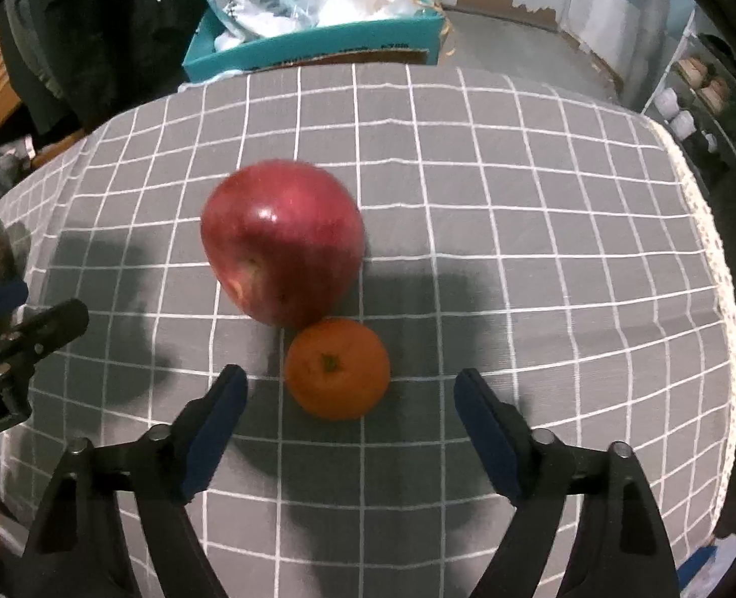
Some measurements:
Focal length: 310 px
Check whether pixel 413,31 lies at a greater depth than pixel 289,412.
Yes

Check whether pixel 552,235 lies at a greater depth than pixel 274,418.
Yes

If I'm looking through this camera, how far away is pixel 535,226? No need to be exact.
I'd estimate 169 millimetres.

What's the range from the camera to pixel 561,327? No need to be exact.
I'd estimate 151 millimetres.

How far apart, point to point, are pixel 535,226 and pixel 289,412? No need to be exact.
~176 millimetres

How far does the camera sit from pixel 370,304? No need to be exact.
Approximately 160 millimetres.

